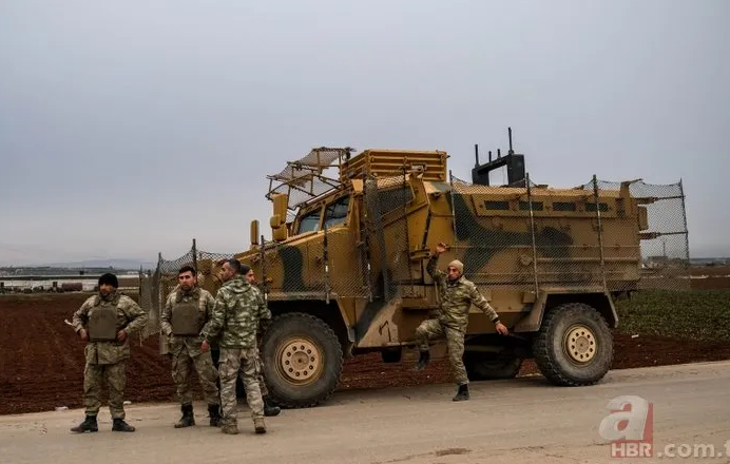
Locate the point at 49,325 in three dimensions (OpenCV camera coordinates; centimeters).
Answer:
(-1421, 420, 3238)

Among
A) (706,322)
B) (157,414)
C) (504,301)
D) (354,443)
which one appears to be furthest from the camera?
(706,322)

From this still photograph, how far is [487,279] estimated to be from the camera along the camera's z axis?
32.0 feet

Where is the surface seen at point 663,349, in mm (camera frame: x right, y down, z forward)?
(6921, 2732, 16724)

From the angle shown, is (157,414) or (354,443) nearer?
(354,443)

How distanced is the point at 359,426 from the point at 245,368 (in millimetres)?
1265

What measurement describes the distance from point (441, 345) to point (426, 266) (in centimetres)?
106

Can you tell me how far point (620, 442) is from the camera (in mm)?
6107

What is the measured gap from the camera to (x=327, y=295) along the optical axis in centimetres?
882

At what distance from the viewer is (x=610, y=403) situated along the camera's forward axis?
8210 millimetres

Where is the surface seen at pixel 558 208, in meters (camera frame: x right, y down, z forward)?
(2.76, -0.34, 10.26)

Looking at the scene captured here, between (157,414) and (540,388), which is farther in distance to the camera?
(540,388)

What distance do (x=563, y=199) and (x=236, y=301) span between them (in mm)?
5330

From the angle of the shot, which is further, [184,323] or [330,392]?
[330,392]

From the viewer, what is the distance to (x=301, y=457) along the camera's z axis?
580 cm

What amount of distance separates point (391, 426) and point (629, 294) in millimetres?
5298

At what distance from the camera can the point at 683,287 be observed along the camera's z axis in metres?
10.8

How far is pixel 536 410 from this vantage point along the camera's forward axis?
308 inches

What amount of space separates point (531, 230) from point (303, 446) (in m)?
5.09

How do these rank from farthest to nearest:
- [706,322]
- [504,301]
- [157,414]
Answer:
[706,322] > [504,301] > [157,414]

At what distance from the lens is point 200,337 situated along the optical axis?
7313mm

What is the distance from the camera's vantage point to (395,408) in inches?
329

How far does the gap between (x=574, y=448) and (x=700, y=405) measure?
2646 millimetres
